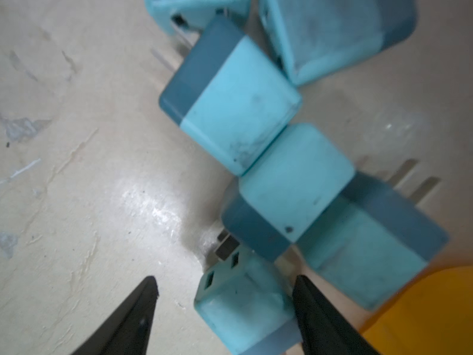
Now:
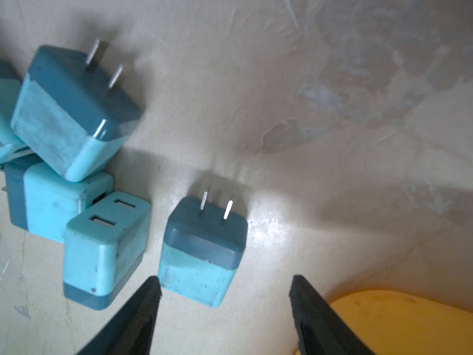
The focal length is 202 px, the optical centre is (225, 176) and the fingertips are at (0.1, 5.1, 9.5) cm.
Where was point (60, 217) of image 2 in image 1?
[249, 119]
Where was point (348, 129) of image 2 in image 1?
out of view
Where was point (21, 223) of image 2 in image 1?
[176, 105]
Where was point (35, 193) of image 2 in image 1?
[239, 71]
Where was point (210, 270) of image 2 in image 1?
[401, 259]
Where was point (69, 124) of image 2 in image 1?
[364, 6]
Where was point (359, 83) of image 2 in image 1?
out of view
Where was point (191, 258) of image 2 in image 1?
[385, 237]
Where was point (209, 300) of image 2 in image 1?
[373, 299]
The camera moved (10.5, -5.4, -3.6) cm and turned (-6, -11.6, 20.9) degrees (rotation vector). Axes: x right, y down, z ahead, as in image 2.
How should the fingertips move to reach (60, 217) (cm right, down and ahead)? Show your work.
In image 1: (249, 119)
Lens distortion: small
Without the rotation = (249, 119) rotated by (6, 11.6, -20.9) degrees = (265, 80)
Parallax in x = 265 - 60 = 205 px
Pixels from centre = 265 - 225 = 40 px
Depth = (focal length · move right - pixels from centre · move ahead) / parallax = (202 · 10.5 - 40 · (-3.6)) / 205 = (2121 - (-144)) / 205 = 2265 / 205 = 11.0 cm
Right of the camera ≈ -9.1 cm
Down from the camera ≈ 2.1 cm
Offset = (right, down, depth) - fingertips = (-9.1, 2.1, 11.0) - (0.1, 5.1, 9.5) = (-9.2, -3.0, 1.5) cm
Is that point where the fingertips would close? no
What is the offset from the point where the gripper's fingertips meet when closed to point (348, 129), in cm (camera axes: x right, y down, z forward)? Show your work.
In image 1: out of view, so can't triangulate
Depth ≈ 9.7 cm
Right of the camera ≈ 5.9 cm
Down from the camera ≈ -2.1 cm
Offset = (right, down, depth) - fingertips = (5.9, -2.1, 9.7) - (0.1, 5.1, 9.5) = (5.8, -7.2, 0.2) cm
Is that point where the fingertips would close? no
